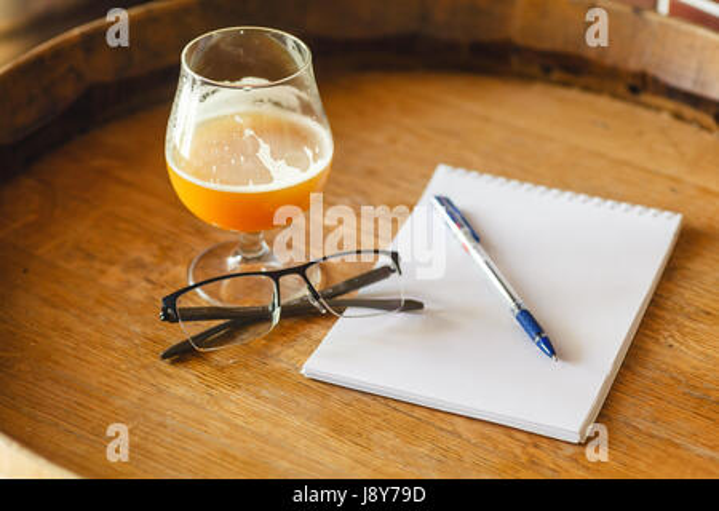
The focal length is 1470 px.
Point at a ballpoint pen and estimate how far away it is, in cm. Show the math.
Position in the image: (492, 273)
Edge pixels: (436, 195), (556, 360)
Size in pixels = sqrt((556 - 436)**2 + (360 - 195)**2) = 204 px
True size ~ 11.3 cm
Depth = focal length * true size / size in pixels = 1470 * 11.3 / 204 = 81.4 cm
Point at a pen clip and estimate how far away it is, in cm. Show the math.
Position in the image: (456, 214)
Edge pixels: (436, 195), (478, 241)
Size in pixels = sqrt((478 - 436)**2 + (241 - 195)**2) = 62 px
True size ~ 3.6 cm
Depth = focal length * true size / size in pixels = 1470 * 3.6 / 62 = 85.4 cm
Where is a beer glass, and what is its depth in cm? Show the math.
Position in the image: (245, 139)
Edge pixels: (216, 299), (254, 27)
Size in pixels = sqrt((254 - 216)**2 + (299 - 27)**2) = 275 px
True size ~ 14.4 cm
Depth = focal length * true size / size in pixels = 1470 * 14.4 / 275 = 77.0 cm
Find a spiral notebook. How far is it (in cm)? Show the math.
Position in the image: (478, 328)
Edge pixels: (309, 376), (676, 235)
Size in pixels = sqrt((676 - 309)**2 + (376 - 235)**2) = 393 px
True size ~ 20.8 cm
Depth = focal length * true size / size in pixels = 1470 * 20.8 / 393 = 77.8 cm
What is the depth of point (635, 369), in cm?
75.1
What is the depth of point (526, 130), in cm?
93.5
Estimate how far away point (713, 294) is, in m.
0.80
